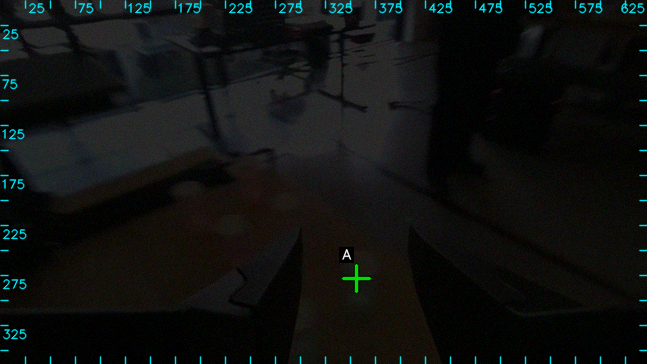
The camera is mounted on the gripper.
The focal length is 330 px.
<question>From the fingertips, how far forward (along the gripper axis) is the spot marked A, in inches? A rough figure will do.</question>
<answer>It's 4 inches.</answer>
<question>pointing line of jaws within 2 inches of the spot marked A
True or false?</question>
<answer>false</answer>
